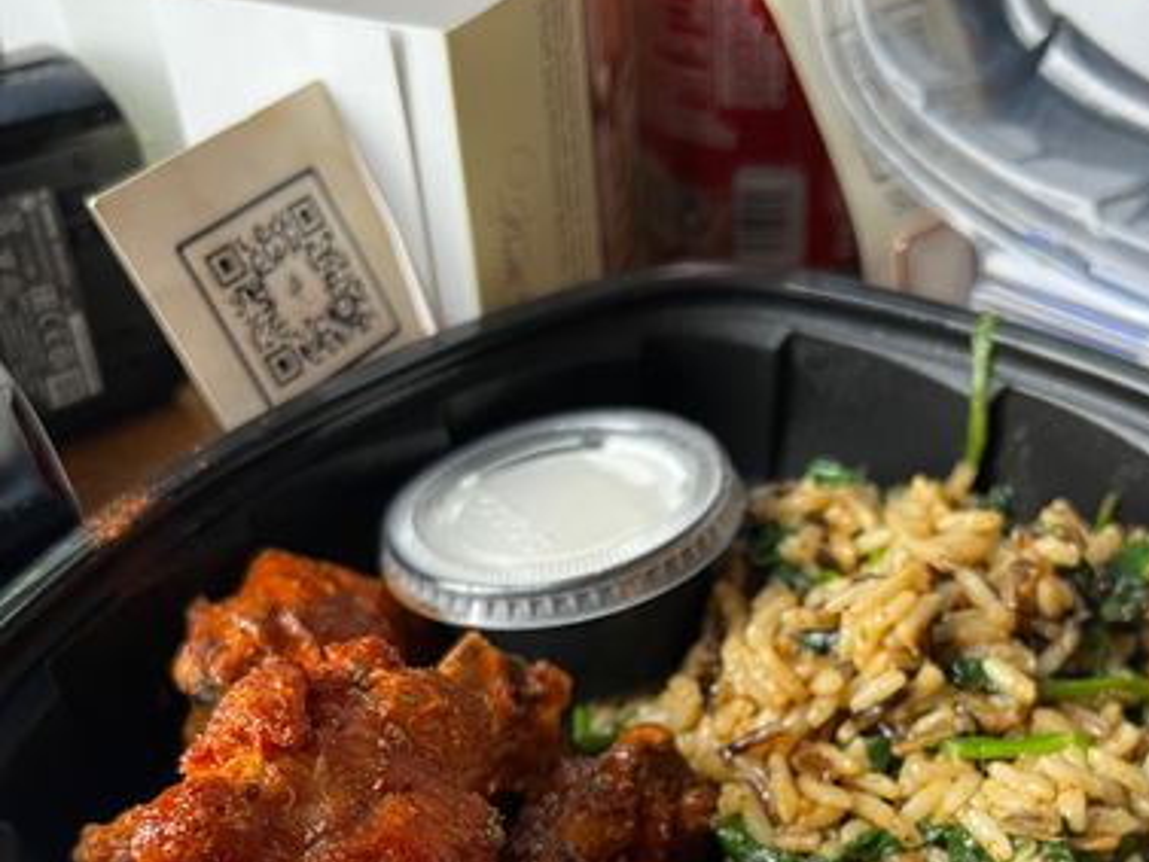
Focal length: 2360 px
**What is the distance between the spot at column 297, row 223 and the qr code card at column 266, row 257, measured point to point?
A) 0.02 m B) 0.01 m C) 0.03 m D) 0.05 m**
B) 0.01 m

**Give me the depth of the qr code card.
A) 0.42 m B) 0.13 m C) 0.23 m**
A) 0.42 m

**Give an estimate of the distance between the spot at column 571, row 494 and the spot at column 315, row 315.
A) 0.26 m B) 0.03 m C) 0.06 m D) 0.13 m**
C) 0.06 m

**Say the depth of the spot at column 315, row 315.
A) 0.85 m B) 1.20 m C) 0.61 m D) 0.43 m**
D) 0.43 m

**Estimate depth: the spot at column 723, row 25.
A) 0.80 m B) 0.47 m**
B) 0.47 m

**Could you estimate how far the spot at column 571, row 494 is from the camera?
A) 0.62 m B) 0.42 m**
B) 0.42 m

